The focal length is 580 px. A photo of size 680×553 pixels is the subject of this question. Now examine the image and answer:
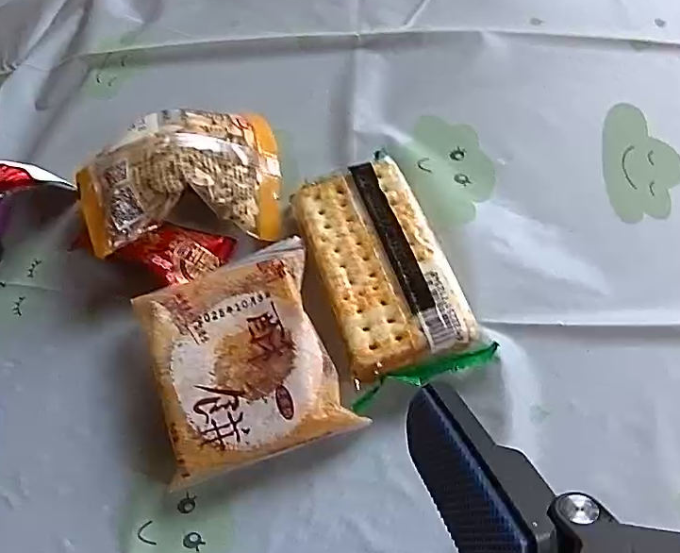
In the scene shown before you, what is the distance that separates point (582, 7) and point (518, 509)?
1.022ft

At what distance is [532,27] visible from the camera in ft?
0.962

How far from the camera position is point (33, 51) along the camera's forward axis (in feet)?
1.134

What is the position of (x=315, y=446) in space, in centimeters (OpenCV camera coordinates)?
(-0.7, 6.2, 20.7)

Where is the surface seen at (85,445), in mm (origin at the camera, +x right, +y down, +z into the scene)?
(-100, 71, 213)

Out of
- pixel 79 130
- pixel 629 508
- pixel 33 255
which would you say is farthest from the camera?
pixel 79 130

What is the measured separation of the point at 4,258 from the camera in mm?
263

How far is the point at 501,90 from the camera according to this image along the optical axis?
0.909 feet

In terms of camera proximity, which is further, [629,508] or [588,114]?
[588,114]

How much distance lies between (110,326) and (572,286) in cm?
19.6

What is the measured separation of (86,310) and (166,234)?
52 millimetres

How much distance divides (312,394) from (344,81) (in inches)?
6.78

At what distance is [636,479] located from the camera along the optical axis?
0.605ft

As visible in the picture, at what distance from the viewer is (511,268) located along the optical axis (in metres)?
0.232

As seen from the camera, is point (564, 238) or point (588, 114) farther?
point (588, 114)

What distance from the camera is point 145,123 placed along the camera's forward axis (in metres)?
0.242

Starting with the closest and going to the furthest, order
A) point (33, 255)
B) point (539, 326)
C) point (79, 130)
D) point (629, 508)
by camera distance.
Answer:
point (629, 508), point (539, 326), point (33, 255), point (79, 130)

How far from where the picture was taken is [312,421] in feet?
0.630

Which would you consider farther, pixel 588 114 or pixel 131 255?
pixel 588 114

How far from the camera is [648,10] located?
0.954 feet

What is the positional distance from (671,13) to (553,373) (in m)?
0.240

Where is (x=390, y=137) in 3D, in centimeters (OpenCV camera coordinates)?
(2.6, -6.5, 27.1)

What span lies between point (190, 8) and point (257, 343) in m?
0.251
